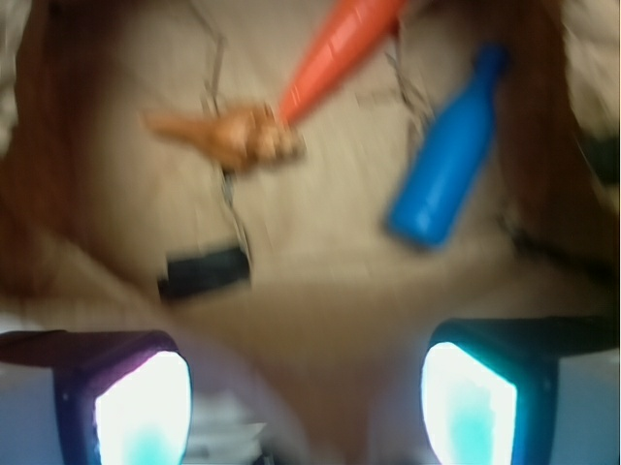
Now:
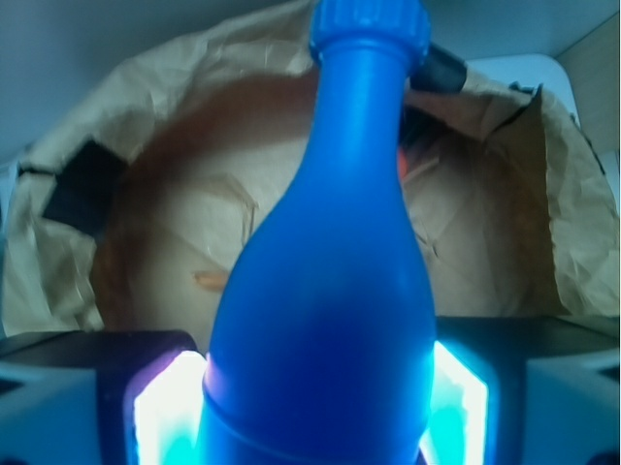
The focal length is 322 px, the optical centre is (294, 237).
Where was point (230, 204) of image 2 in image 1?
[193, 35]
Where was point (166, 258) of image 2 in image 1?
[112, 96]
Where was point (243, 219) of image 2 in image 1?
[206, 53]
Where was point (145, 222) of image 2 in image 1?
[91, 52]
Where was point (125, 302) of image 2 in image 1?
[62, 148]
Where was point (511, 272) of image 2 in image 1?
[520, 138]
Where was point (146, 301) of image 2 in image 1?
[86, 148]
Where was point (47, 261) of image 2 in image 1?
out of view
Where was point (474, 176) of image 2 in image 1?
[485, 22]
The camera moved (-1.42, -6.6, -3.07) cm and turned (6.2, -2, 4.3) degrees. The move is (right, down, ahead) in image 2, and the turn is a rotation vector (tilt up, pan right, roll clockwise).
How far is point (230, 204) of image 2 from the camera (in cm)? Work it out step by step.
In image 1: (193, 35)
Lens distortion: too large to triangulate
Depth ≈ 21.2 cm
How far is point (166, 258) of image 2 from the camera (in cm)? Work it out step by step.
In image 1: (112, 96)
Lens distortion: too large to triangulate
Depth ≈ 21.2 cm
